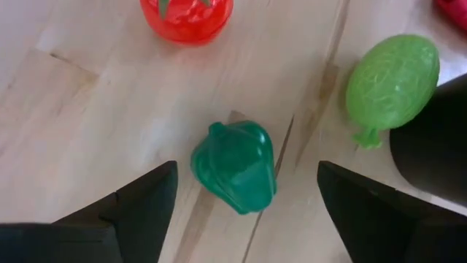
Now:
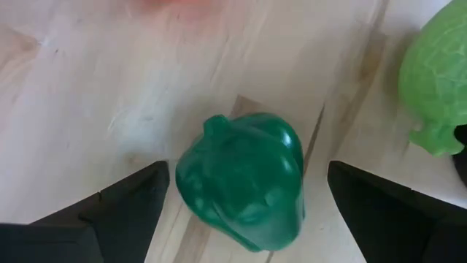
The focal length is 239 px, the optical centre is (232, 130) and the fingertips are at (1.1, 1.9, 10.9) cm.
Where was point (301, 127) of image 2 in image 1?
[276, 132]
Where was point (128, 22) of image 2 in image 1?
[158, 60]
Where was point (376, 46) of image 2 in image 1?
[331, 74]
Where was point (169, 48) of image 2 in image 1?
[184, 78]
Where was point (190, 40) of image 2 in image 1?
[198, 72]
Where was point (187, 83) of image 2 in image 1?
[197, 101]
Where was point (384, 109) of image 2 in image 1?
[337, 119]
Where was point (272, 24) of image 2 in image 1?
[256, 59]
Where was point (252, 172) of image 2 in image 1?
[238, 156]
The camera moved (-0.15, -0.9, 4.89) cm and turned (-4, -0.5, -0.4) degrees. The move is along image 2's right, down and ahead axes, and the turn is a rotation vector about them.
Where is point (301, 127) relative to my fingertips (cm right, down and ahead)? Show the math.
In image 1: (276, 132)
Lens distortion: small
Without the rotation = (276, 132) rotated by (4, 0.5, 0.4) degrees = (278, 116)
Parallax in x = 278 - 301 = -23 px
Pixels from centre = 278 - 232 = 46 px
Depth = (focal length * move right - pixels from centre * move ahead) / parallax = (239 * (-0.15) - 46 * 4.89) / (-23) = (-35.85 - 224.94) / (-23) = -260.79 / (-23) = 11.3 cm
Right of the camera = (x - centre x) * depth / focal length = (301 - 232) * 11.3 / 239 = 3.3 cm
Down from the camera = (y - centre y) * depth / focal length = (127 - 130) * 11.3 / 239 = -0.1 cm
Offset = (right, down, depth) - fingertips = (3.3, -0.1, 11.3) - (1.1, 1.9, 10.9) = (2.2, -2.0, 0.4) cm
Would closing now pinch that exact spot? maybe
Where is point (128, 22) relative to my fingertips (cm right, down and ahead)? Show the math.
In image 1: (158, 60)
Lens distortion: small
Without the rotation = (158, 60) rotated by (4, 0.5, 0.4) degrees = (159, 41)
Parallax in x = 159 - 128 = 31 px
Pixels from centre = 159 - 232 = -73 px
Depth = (focal length * move right - pixels from centre * move ahead) / parallax = (239 * (-0.15) - (-73) * 4.89) / 31 = (-35.85 - (-356.97)) / 31 = 321.12 / 31 = 10.4 cm
Right of the camera = (x - centre x) * depth / focal length = (128 - 232) * 10.4 / 239 = -4.5 cm
Down from the camera = (y - centre y) * depth / focal length = (22 - 130) * 10.4 / 239 = -4.7 cm
Offset = (right, down, depth) - fingertips = (-4.5, -4.7, 10.4) - (1.1, 1.9, 10.9) = (-5.6, -6.6, -0.5) cm
Would closing now pinch that exact spot? no
